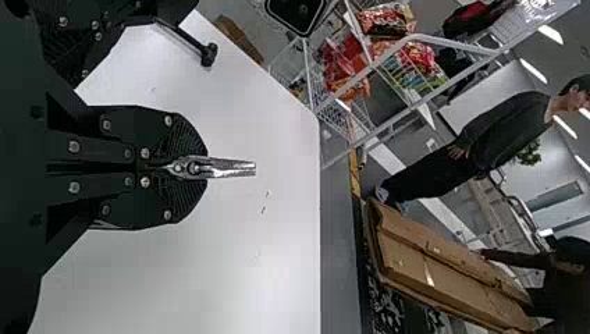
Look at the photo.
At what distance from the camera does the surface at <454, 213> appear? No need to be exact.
~446 cm.
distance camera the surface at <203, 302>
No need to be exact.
~36 cm.
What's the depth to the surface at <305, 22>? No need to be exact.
~26 cm.
